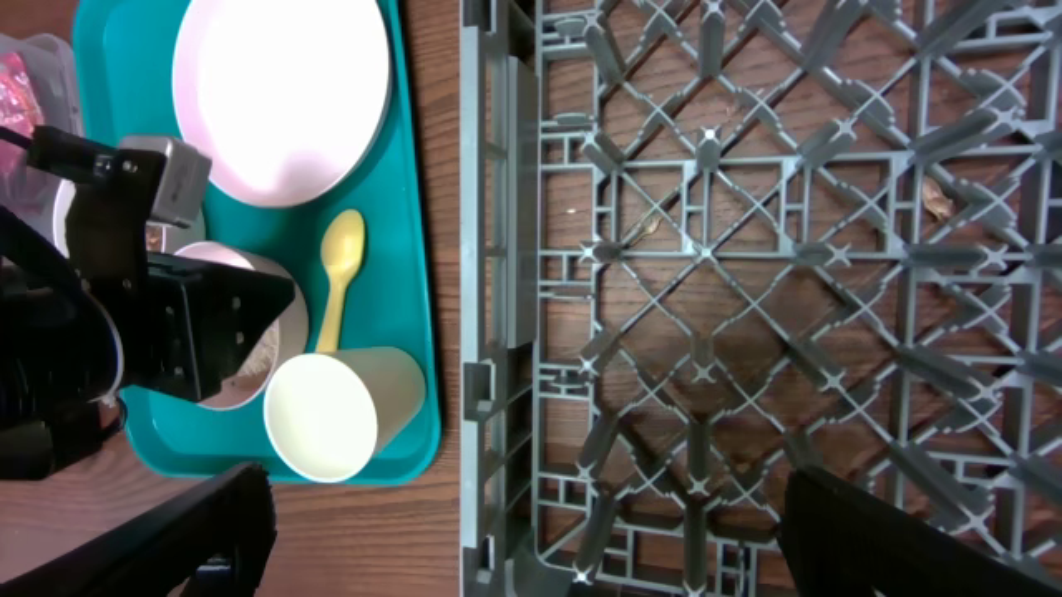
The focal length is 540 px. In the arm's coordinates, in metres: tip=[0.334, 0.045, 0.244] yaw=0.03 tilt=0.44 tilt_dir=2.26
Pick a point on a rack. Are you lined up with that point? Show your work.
Rack: pixel (714, 299)
Going straight down, the gripper lands at: (641, 321)
Offset right in the picture ≈ 0.042 m
Offset up in the picture ≈ 0.015 m
Picture right, in the arm's axes = (cos(yaw), sin(yaw)) = (cos(0.03), sin(0.03)) = (1.000, 0.030)
Picture up, in the arm's axes = (-sin(yaw), cos(yaw)) = (-0.030, 1.000)
Move = offset right × picture right + offset up × picture up = 0.042 × (1.000, 0.030) + 0.015 × (-0.030, 1.000) = (0.042, 0.016) m
Target = tip + move = (0.334, 0.045) + (0.042, 0.016) = (0.376, 0.061) m
Length of the move = √(0.042² + 0.016²) = 0.045 m
Lined up (within 0.02 m)? 0.045 ≥ 0.02, so no
